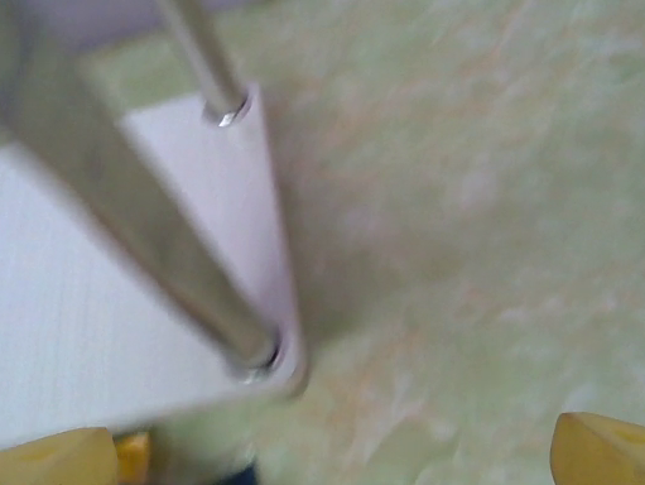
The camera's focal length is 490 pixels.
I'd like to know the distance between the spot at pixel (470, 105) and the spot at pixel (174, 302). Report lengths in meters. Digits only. 0.281
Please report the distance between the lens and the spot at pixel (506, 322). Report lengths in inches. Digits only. 10.9
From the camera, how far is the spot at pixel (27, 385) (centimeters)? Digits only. 24.0
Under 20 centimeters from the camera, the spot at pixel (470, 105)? No
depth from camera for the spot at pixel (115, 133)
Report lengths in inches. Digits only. 4.8
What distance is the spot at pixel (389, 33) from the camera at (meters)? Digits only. 0.412
